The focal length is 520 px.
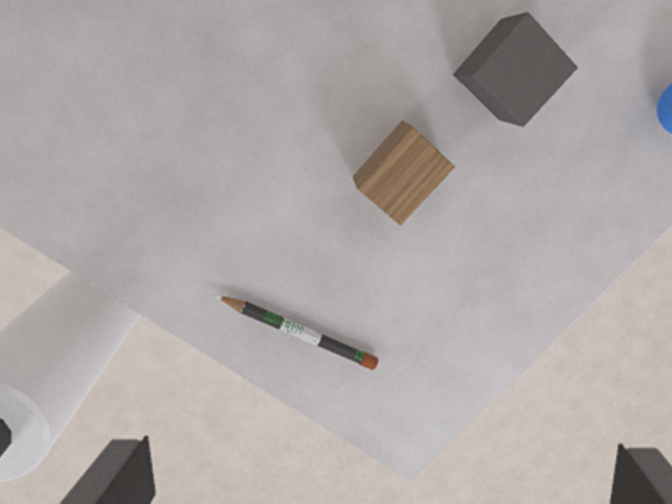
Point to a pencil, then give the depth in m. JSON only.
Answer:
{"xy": [301, 332], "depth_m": 0.377}

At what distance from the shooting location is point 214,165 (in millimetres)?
344

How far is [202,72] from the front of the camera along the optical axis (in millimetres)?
325

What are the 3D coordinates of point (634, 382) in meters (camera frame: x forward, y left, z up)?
(1.571, -0.935, -0.409)

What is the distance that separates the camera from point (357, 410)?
16.33 inches

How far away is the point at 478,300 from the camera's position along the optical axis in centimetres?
38.7

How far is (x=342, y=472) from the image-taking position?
1.62 meters

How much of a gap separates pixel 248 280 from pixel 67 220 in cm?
12.4

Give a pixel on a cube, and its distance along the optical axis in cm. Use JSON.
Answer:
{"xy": [515, 69], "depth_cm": 29.0}

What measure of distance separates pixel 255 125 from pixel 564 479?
70.29 inches

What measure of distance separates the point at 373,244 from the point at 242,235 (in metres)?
0.09

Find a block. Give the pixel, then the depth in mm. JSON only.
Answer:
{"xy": [402, 172], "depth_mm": 314}

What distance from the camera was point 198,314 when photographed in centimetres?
37.9

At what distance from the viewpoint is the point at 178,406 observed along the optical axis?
1510mm

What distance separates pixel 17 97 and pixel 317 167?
0.610ft

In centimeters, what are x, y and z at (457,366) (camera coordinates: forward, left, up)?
(40.6, -9.6, -9.0)

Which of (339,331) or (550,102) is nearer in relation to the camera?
(550,102)

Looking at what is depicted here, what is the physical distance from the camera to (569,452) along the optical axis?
1.65 m

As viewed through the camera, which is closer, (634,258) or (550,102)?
(550,102)
